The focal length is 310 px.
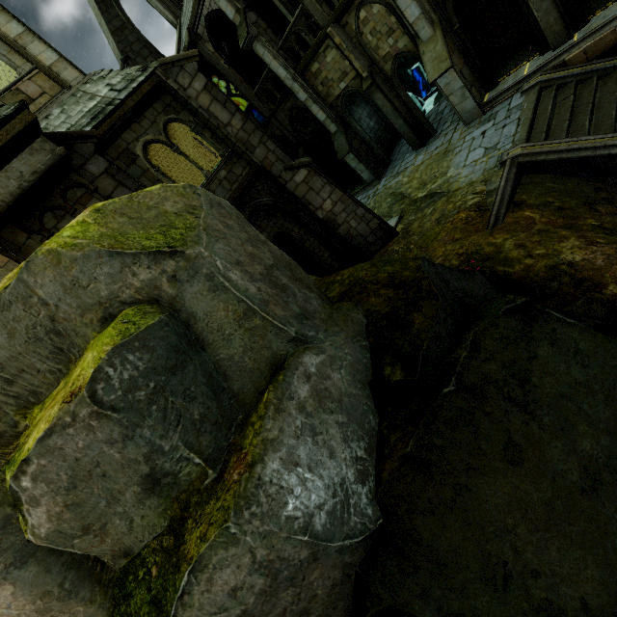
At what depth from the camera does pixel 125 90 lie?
8414 millimetres

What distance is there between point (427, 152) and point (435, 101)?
48.9 ft

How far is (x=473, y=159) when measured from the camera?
11.2m

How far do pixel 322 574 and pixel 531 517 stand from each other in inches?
76.6

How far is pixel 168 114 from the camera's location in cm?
909

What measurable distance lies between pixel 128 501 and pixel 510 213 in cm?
1027

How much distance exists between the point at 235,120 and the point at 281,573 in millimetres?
10783

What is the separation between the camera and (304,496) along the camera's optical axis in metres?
2.46

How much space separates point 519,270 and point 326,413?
664 centimetres

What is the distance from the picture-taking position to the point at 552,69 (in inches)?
415

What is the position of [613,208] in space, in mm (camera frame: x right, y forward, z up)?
(7920, 8008, 2590)

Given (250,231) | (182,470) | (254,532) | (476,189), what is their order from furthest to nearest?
1. (476,189)
2. (250,231)
3. (182,470)
4. (254,532)

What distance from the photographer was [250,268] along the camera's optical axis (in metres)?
3.55

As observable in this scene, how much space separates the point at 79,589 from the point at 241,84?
2081 cm

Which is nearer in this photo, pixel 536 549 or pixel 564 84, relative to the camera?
pixel 536 549

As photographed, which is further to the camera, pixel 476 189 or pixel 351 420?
pixel 476 189

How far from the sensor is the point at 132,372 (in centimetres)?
254

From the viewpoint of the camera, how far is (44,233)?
5.61 metres

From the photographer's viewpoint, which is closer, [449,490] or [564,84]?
[449,490]

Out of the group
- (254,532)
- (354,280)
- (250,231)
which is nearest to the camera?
(254,532)

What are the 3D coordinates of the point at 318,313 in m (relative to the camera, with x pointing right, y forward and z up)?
(0.13, 3.93, -0.07)

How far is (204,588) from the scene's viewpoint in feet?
7.01

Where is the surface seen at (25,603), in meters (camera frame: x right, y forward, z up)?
(-2.34, 2.55, -2.45)
